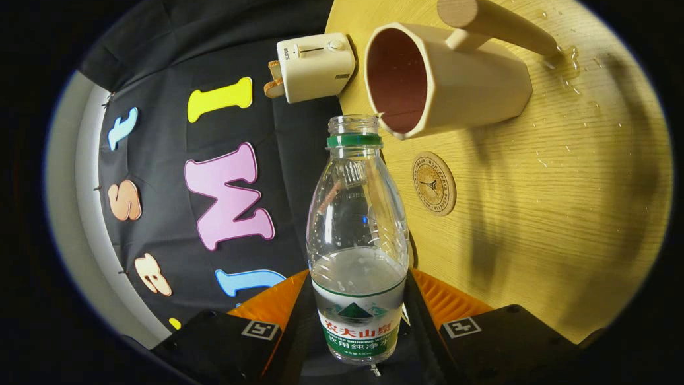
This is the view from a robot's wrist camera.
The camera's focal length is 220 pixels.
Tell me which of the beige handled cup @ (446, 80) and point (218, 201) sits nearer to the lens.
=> beige handled cup @ (446, 80)
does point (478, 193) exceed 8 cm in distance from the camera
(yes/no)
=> Yes
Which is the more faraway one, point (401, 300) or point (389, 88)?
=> point (389, 88)
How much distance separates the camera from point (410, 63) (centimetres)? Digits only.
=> 12.2
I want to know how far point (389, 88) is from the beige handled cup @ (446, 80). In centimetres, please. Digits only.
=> 7.2
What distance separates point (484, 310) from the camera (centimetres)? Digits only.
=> 7.2
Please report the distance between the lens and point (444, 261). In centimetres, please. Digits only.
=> 28.8
